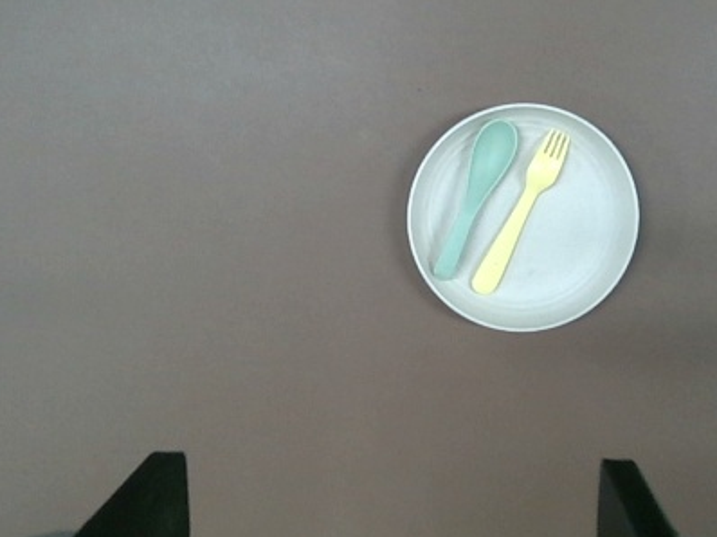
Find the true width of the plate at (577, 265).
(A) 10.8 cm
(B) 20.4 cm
B
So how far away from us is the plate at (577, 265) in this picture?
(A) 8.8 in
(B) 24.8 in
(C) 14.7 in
B
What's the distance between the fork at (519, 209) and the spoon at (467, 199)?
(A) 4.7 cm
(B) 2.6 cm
A
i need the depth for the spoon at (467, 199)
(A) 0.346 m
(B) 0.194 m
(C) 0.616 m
C
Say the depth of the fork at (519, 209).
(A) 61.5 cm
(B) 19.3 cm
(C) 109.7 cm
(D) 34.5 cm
A
